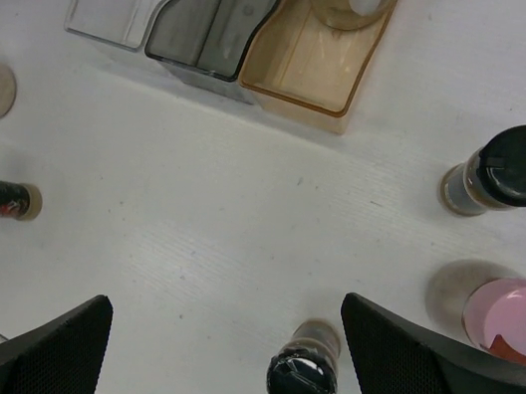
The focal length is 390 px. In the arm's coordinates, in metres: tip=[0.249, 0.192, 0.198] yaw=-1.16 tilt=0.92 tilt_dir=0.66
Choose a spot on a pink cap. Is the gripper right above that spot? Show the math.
Pink cap: at (503, 310)
Going straight down, the gripper lands at: (299, 267)
Error right in the image ≈ 0.118 m
Error up in the image ≈ -0.014 m
Image right, in the arm's axes = (cos(yaw), sin(yaw)) = (cos(-1.16), sin(-1.16)) = (0.399, -0.917)
Image up, in the arm's axes = (-sin(yaw), cos(yaw)) = (0.917, 0.399)
Move = error right × image right + error up × image up = 0.118 × (0.399, -0.917) + (-0.014) × (0.917, 0.399) = (0.034, -0.114) m
Goal = tip + move = (0.249, 0.192) + (0.034, -0.114) = (0.283, 0.078) m
Length of the move = √(0.034² + (-0.114)²) = 0.119 m
Lined up (within 0.02 m)? 0.119 ≥ 0.02, so no
